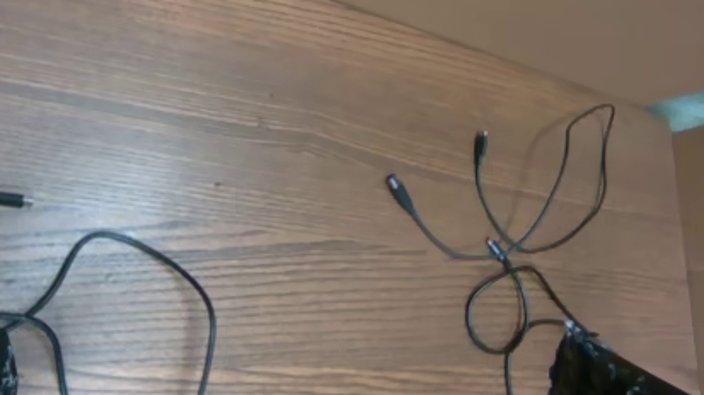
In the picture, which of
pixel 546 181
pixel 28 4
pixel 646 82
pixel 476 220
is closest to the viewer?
pixel 28 4

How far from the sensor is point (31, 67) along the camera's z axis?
0.413 meters

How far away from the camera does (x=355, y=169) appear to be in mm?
577

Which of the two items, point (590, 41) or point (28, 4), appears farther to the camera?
point (590, 41)

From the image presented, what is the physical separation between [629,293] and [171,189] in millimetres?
644

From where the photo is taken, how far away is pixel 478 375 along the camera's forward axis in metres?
0.628

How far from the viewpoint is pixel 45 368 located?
15.50 inches

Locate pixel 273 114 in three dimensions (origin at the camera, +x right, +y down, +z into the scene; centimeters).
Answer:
(-7.7, -8.1, 53.1)

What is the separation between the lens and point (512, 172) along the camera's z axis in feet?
2.324

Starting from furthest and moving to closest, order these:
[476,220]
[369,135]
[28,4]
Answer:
[476,220] > [369,135] > [28,4]

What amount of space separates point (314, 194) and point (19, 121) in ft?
0.881

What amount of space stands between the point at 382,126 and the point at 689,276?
58.2cm

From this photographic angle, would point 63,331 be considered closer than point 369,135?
Yes

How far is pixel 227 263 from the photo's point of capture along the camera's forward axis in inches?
19.11

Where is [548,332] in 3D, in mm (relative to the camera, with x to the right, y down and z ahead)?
(232, 161, 701)

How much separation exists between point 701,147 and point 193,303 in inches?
32.00

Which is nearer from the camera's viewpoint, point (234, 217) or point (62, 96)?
point (62, 96)

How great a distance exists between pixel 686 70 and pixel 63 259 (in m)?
0.776

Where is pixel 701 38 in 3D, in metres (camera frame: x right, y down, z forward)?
(0.402, -0.186, 0.674)

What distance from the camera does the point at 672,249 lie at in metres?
0.879

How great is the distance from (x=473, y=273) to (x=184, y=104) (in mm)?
368

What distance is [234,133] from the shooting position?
0.506 meters

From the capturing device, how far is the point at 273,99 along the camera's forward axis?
0.534m
